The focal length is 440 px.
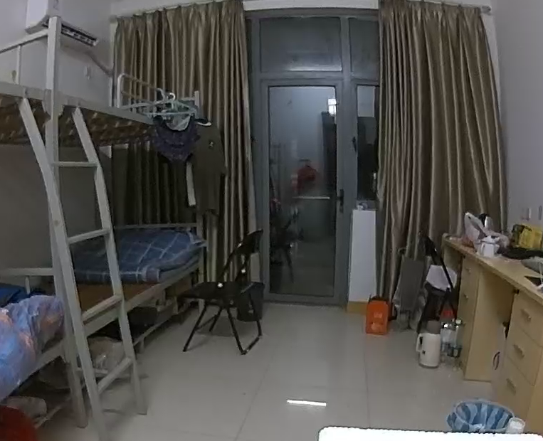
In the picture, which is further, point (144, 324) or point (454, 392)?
point (144, 324)

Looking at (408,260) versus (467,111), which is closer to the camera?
(408,260)

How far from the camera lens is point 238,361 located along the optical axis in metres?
2.567

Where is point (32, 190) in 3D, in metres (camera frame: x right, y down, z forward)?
(-1.661, -0.305, 2.795)

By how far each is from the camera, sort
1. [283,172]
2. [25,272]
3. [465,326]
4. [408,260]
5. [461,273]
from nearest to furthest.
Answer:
1. [25,272]
2. [465,326]
3. [461,273]
4. [408,260]
5. [283,172]

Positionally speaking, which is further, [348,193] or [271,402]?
[348,193]

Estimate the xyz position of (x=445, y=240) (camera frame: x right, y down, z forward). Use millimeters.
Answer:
(1315, 90, 3172)

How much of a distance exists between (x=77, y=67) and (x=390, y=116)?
2.571 meters

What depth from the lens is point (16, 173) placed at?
263.9 cm

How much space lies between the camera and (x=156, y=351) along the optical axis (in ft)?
8.819

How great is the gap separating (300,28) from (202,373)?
301.5cm

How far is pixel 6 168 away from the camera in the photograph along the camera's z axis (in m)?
2.534

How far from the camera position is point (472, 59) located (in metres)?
3.291

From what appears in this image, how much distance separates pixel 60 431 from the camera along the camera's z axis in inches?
65.69

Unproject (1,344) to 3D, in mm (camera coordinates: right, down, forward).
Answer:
(-815, 328, 1101)

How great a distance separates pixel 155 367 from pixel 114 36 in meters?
3.103

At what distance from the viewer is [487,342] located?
2.267m

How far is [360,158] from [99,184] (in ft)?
7.916

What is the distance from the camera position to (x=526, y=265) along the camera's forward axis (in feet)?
7.096

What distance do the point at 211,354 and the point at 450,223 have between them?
7.101ft

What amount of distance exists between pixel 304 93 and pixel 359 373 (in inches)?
94.84

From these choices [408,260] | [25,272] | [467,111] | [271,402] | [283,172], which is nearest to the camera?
[25,272]

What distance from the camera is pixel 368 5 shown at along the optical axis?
3.467m
